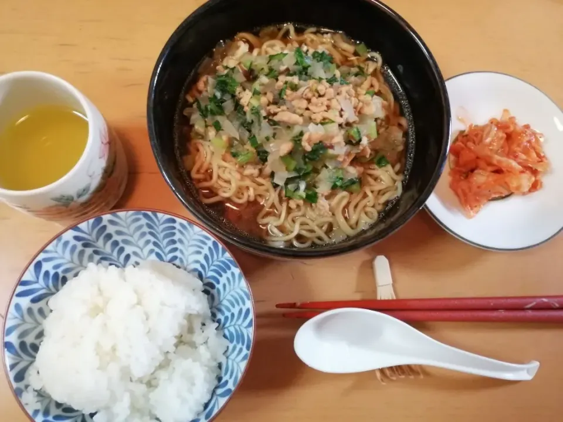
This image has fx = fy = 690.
Question: What is the longest dimension of the white ceramic soup spoon @ column 387, row 346? (Unit: centimeters) Format: JSON
Answer: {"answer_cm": 16.0}

Question: Give your best guess for how wide the kimchi @ column 496, row 162 is. (Unit: centimeters) Format: JSON
Answer: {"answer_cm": 5.9}

